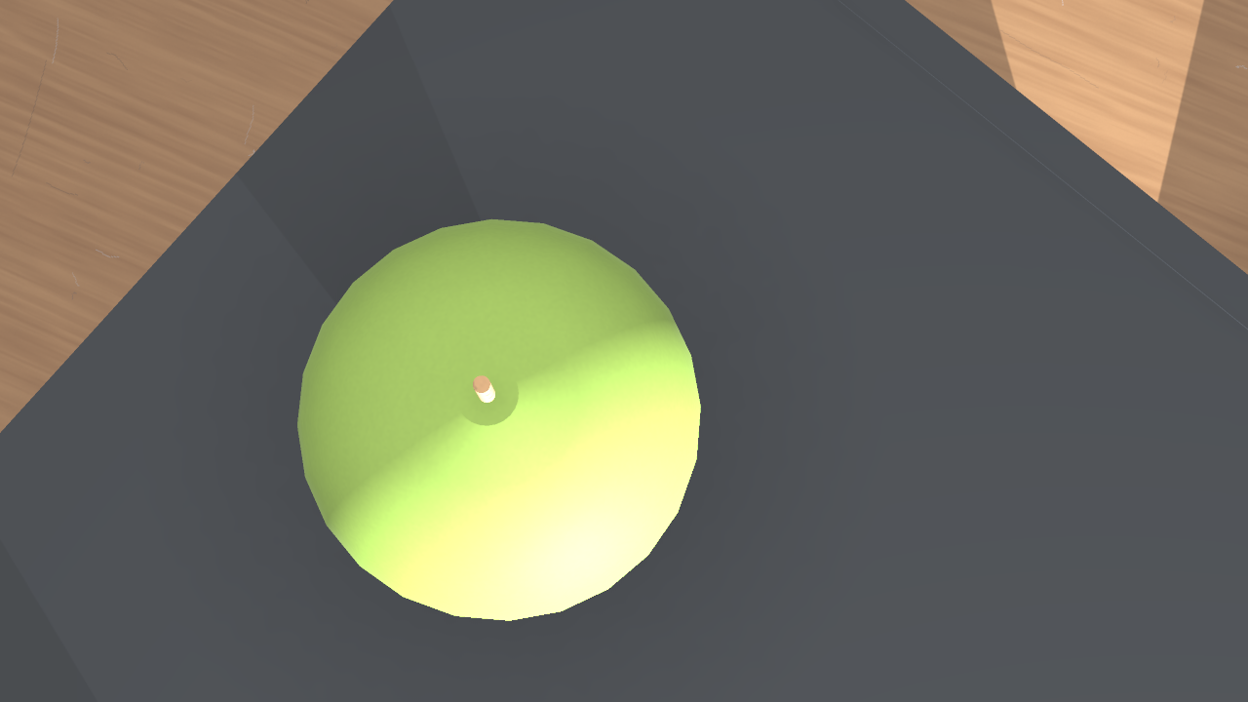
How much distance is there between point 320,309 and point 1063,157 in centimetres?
13.7

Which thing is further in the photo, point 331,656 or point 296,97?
point 296,97

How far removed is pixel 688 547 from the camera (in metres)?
0.336

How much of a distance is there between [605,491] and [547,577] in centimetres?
1.6

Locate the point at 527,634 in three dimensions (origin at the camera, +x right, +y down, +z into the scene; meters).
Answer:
(-0.017, 0.049, 0.333)

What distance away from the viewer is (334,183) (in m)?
0.346

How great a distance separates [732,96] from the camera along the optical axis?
0.349 meters

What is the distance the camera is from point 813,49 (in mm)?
350

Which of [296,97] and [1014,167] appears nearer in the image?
[1014,167]

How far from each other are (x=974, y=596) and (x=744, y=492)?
0.144ft

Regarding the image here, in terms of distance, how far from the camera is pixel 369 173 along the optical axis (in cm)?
34.7

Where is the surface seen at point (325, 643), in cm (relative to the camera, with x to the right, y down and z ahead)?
(-5.2, 5.1, 33.3)

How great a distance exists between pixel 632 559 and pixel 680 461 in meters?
0.017

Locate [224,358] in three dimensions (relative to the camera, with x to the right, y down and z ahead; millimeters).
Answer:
(-71, 1, 341)

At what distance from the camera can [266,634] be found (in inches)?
13.13

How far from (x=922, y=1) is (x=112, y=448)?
1.795 feet

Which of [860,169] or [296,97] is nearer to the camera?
[860,169]

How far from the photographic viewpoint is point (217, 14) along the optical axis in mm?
813

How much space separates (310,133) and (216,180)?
0.469 m

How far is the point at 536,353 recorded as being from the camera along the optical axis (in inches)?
11.10

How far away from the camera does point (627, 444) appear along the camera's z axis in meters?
0.285
